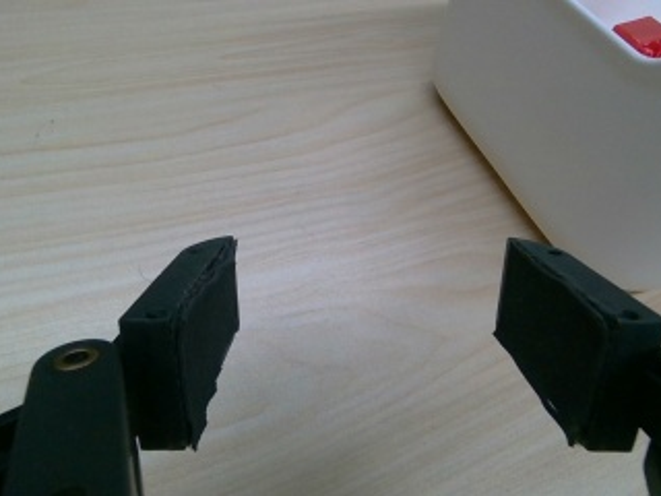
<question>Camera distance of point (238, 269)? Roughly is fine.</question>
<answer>7 inches.</answer>
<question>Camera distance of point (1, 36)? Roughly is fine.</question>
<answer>9 inches.</answer>
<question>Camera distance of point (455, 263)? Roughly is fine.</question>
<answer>8 inches.</answer>
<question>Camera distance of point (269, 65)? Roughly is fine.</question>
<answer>10 inches.</answer>
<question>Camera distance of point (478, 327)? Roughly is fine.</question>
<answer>7 inches.</answer>
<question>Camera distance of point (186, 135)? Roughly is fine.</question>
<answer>8 inches.</answer>
